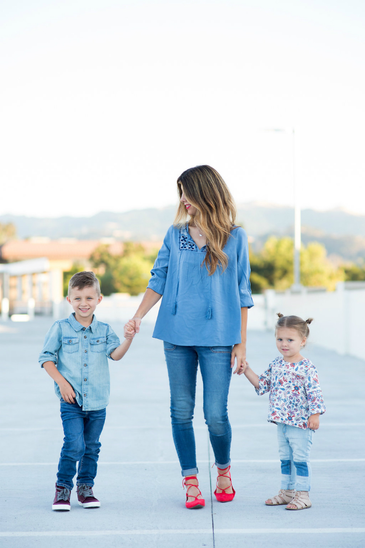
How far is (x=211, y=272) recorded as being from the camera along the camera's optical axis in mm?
3324

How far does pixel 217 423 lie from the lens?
332 cm

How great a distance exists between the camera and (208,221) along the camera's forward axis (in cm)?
340

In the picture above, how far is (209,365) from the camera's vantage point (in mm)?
3271

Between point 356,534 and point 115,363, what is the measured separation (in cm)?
821

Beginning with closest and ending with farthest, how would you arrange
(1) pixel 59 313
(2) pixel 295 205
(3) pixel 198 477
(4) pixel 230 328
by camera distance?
1. (4) pixel 230 328
2. (3) pixel 198 477
3. (2) pixel 295 205
4. (1) pixel 59 313

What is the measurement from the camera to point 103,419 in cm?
344

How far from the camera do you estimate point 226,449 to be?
3391mm

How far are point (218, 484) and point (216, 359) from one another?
30.0 inches

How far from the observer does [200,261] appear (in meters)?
3.37

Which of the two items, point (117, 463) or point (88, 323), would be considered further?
point (117, 463)

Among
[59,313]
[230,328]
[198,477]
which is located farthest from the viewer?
[59,313]

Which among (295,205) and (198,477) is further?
(295,205)

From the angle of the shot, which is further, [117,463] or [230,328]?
[117,463]

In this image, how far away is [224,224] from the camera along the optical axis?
11.2 ft

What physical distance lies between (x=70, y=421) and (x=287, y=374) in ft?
3.97

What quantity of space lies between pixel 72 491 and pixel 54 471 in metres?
0.45

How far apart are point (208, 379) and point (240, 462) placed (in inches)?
51.5

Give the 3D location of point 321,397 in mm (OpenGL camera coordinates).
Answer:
(754, -671, -3328)

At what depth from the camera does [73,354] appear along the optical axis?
340cm

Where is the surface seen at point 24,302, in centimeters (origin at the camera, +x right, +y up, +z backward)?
(-1015, -183, -3938)

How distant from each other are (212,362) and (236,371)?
6.5 inches

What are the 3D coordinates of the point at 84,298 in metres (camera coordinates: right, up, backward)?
(-0.55, -0.14, -3.43)
